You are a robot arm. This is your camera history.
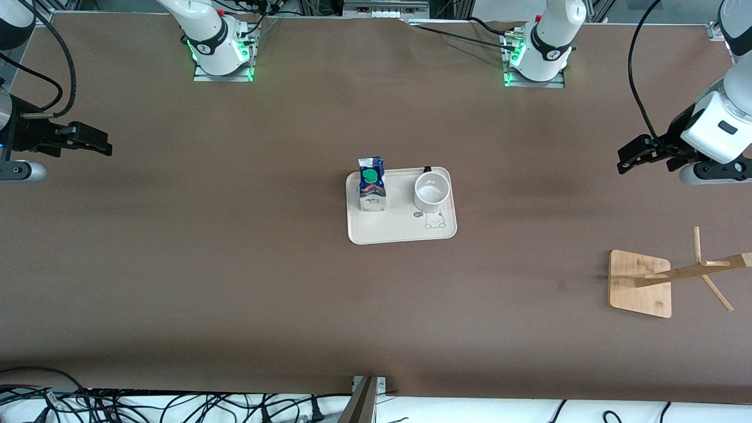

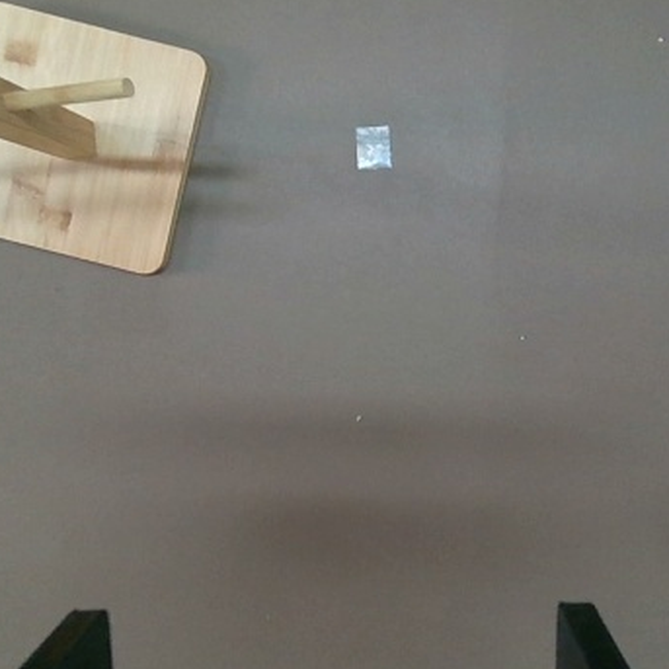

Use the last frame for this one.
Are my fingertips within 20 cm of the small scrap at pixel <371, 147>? no
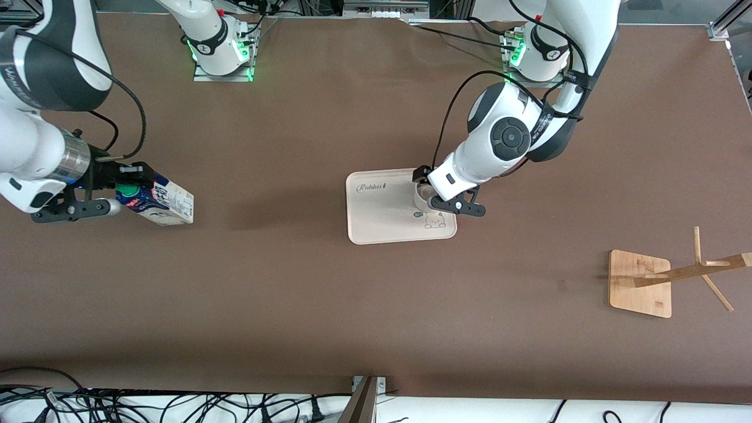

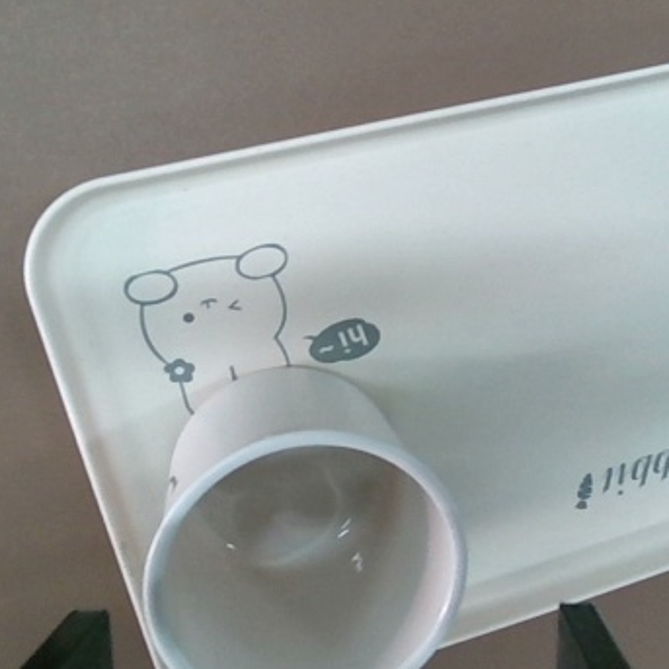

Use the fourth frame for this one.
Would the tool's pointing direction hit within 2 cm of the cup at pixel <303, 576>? no
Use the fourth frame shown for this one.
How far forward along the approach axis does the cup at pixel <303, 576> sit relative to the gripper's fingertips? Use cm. approx. 12.4 cm
